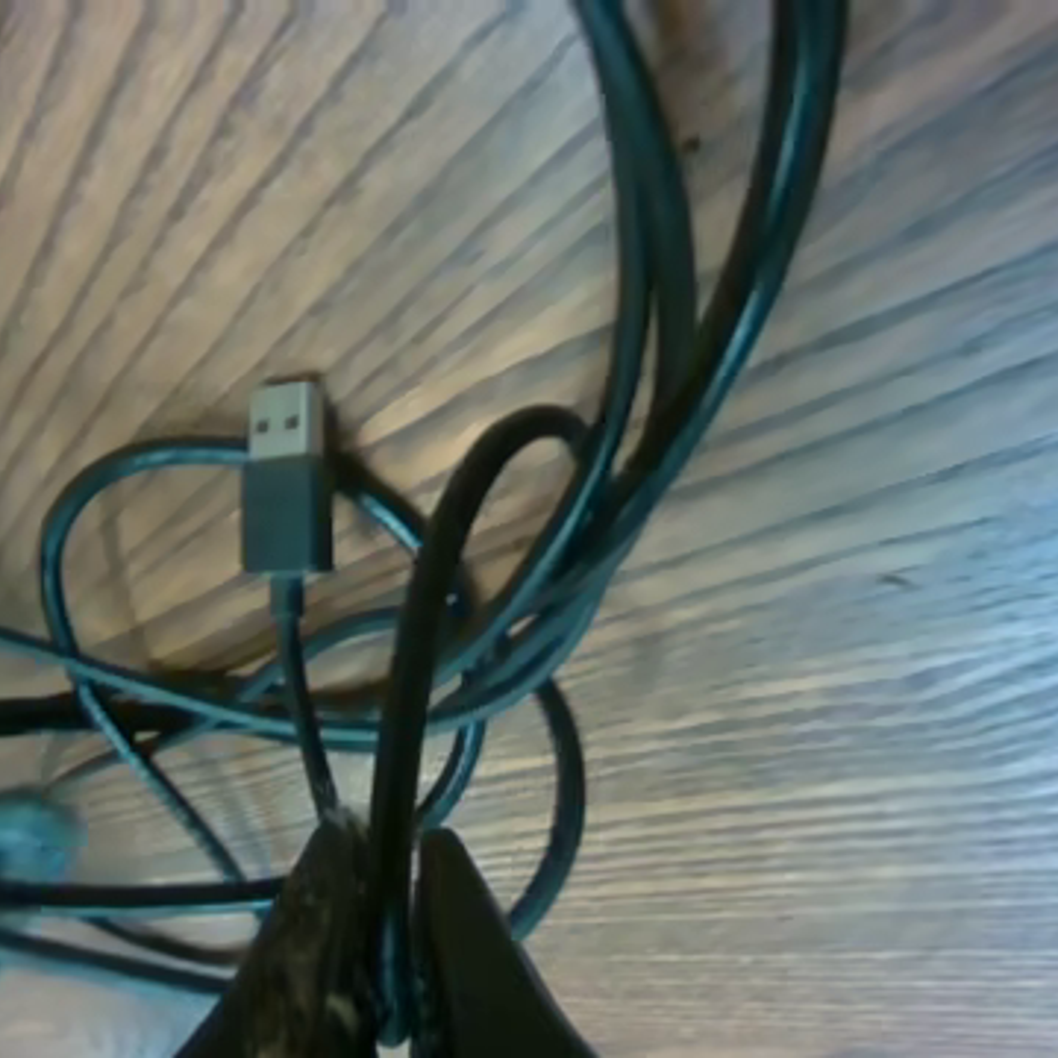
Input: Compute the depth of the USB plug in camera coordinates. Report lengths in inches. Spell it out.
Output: six inches
